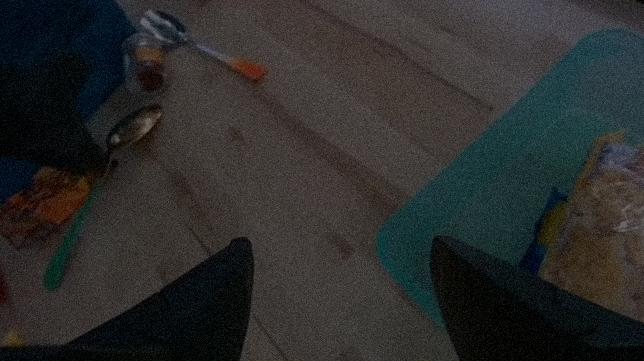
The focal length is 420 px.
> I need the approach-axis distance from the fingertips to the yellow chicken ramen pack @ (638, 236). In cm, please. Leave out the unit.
6.6
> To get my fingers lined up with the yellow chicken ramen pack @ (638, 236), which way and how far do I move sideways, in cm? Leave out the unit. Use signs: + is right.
13.3
